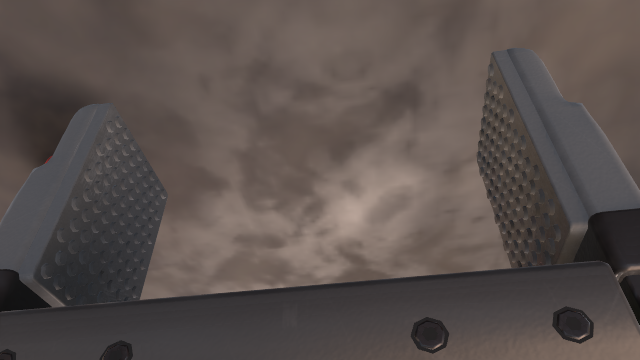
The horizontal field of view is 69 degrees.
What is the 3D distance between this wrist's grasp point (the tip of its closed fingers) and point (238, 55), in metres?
0.042

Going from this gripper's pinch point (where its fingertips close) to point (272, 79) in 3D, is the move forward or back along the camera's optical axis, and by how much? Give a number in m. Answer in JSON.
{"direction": "forward", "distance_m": 0.030}

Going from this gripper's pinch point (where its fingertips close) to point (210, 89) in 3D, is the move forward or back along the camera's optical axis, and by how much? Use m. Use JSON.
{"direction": "forward", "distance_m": 0.033}

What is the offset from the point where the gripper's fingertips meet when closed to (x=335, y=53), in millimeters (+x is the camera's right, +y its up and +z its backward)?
(9, 28, -23)

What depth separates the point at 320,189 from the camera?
0.203 m

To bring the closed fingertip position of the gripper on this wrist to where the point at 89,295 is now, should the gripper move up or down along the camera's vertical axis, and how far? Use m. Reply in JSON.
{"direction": "down", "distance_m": 0.038}

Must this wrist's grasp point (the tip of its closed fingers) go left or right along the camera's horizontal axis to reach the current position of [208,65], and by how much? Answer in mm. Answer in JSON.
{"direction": "left", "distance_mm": 33}

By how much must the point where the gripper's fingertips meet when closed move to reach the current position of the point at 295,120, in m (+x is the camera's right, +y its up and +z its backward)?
(-0.005, 0.009, -0.043)

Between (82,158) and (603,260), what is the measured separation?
0.347 feet

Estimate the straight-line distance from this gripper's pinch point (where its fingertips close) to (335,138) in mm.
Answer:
51

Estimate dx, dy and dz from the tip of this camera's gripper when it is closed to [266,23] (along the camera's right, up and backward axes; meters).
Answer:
(-0.013, 0.035, -0.015)

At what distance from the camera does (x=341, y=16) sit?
5.66 inches

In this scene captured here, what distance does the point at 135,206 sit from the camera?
0.128 m

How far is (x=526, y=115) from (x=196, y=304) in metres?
0.073

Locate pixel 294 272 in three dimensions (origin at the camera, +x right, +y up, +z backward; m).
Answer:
(-0.014, -0.050, -0.252)

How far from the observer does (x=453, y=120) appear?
0.573 ft

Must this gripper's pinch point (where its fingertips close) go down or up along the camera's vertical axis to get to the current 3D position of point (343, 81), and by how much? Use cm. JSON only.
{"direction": "up", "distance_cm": 2.1}

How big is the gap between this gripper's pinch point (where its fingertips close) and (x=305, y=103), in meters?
0.040

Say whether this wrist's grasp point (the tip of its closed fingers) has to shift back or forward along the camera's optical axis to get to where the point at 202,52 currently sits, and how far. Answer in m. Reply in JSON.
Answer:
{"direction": "forward", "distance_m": 0.022}

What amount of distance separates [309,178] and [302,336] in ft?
0.445
